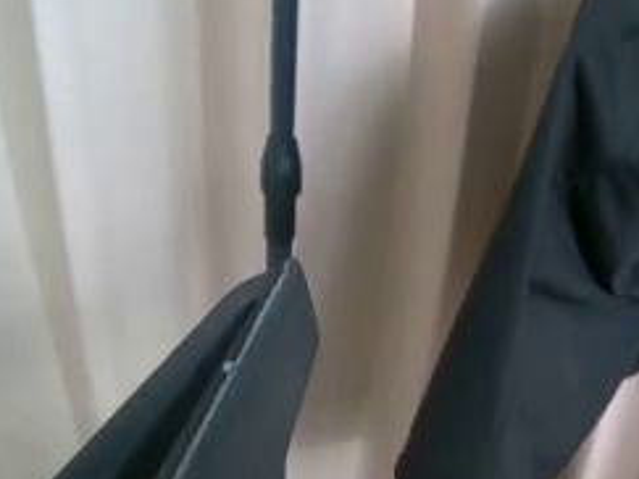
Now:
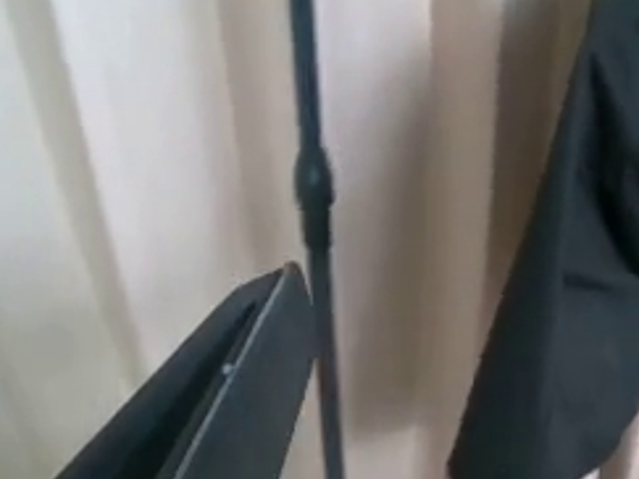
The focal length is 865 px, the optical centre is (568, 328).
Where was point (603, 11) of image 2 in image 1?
[590, 16]
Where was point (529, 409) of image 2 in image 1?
[485, 416]
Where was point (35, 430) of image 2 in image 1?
out of view
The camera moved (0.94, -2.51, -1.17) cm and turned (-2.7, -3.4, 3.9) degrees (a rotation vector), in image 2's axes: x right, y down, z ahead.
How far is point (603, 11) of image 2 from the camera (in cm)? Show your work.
Match in image 1: (590, 16)
Lens distortion: small
Without the rotation = (590, 16) rotated by (2.7, 3.4, -3.9) degrees = (619, -34)
Disparity in y = -34 - 11 = -45 px
Pixels from centre = -34 - 328 = -362 px
Depth = (focal length * move down - pixels from centre * move ahead) / disparity = (865 * (-2.51) - (-362) * (-1.17)) / (-45) = (-2171.15 - 423.54) / (-45) = -2594.69 / (-45) = 57.7 cm
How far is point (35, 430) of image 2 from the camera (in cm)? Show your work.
Match in image 1: out of view, so can't triangulate
Depth: about 123.6 cm
